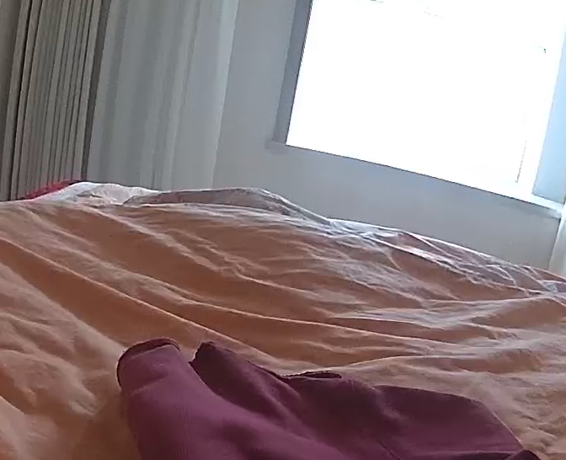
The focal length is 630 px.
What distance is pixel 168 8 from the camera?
103.88 inches

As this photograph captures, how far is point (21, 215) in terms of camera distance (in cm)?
68.3

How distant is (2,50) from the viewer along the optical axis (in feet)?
8.650

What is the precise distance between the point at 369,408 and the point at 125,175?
2522mm

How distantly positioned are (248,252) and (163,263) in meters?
0.103

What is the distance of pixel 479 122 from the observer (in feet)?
10.778

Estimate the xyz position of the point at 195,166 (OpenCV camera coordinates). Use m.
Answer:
(-0.377, -0.284, 2.764)

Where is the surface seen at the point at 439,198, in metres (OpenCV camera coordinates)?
(0.721, -0.161, 2.876)

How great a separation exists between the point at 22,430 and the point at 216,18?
251.3cm

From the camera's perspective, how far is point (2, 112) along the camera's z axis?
2.694m

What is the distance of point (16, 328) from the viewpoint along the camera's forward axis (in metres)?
0.452

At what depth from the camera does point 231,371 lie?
42.6 centimetres

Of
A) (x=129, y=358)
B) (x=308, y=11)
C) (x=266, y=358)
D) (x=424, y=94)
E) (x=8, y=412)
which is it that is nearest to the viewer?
(x=8, y=412)

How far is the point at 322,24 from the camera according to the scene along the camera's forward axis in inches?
125.82

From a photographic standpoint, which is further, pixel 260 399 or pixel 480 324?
pixel 480 324

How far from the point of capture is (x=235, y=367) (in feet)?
1.405

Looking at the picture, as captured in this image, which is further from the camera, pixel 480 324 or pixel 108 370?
pixel 480 324

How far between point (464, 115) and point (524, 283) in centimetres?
242.7

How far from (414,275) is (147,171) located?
2.103 meters

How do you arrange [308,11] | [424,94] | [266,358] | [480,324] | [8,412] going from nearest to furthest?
[8,412] < [266,358] < [480,324] < [308,11] < [424,94]

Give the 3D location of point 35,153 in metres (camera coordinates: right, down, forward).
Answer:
(-1.111, -0.379, 2.731)

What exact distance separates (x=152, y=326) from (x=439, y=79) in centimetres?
301.8

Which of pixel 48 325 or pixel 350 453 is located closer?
pixel 350 453
